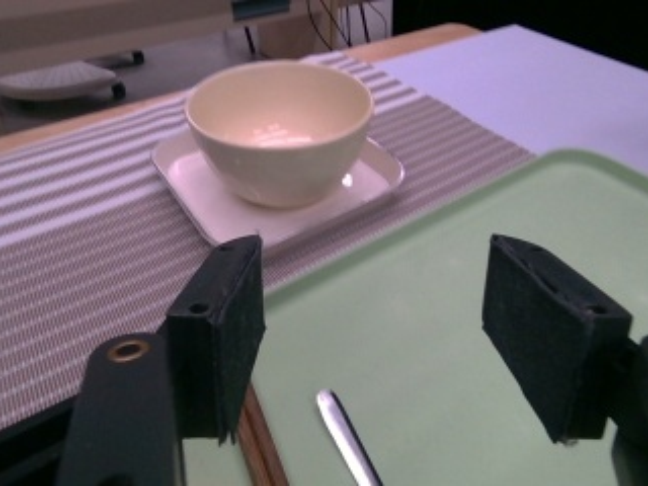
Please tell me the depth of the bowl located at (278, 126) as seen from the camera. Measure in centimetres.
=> 33.6 centimetres
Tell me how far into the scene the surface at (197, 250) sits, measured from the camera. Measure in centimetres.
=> 27.9 centimetres
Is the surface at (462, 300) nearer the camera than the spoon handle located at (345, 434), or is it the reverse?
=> the spoon handle located at (345, 434)
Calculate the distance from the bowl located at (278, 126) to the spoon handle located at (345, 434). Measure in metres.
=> 0.229 metres
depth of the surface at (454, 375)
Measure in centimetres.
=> 21.4 centimetres
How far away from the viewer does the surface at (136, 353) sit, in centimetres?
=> 6.8 centimetres
